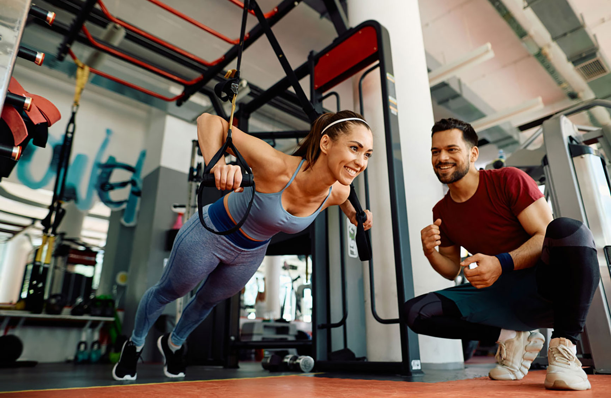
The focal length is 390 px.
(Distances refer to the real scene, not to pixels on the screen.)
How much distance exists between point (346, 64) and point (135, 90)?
3.71 metres

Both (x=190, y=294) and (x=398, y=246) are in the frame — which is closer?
(x=398, y=246)

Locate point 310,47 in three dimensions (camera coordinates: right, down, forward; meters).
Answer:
(0.07, -2.00, 5.21)

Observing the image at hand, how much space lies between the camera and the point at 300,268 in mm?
11484

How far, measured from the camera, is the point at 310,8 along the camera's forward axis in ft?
14.9

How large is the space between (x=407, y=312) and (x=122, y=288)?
4965mm

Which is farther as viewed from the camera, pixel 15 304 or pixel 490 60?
pixel 490 60

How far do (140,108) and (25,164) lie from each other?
187cm

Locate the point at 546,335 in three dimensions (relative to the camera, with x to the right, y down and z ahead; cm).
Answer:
(165, 93, 269)

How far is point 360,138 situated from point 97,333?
4.96 m

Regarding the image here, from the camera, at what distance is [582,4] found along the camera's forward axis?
4.67 meters

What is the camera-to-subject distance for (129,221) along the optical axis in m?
5.80

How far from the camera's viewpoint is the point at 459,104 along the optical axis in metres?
5.99

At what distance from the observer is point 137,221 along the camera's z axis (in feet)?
19.1

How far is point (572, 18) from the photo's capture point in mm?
4324

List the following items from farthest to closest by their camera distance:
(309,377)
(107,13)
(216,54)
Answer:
1. (216,54)
2. (107,13)
3. (309,377)

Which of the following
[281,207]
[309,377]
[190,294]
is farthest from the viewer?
[190,294]

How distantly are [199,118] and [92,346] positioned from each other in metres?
4.45

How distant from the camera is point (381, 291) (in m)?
2.50

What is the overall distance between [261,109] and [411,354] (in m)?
5.22

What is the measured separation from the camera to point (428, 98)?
295 centimetres

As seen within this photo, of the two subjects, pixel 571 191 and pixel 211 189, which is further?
pixel 211 189

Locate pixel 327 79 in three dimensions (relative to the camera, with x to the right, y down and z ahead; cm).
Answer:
(16, -88, 290)
